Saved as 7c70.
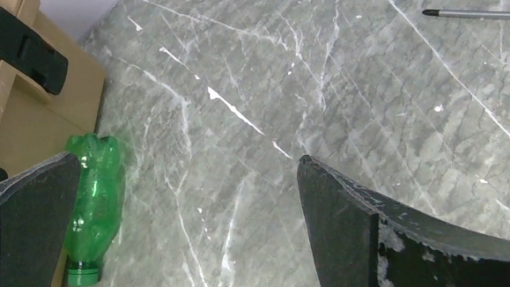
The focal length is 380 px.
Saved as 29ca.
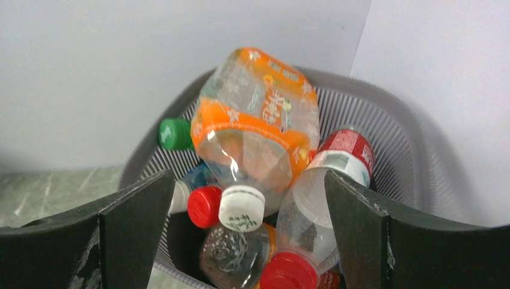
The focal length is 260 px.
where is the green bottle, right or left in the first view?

Left.

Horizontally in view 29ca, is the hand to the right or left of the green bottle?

Right.

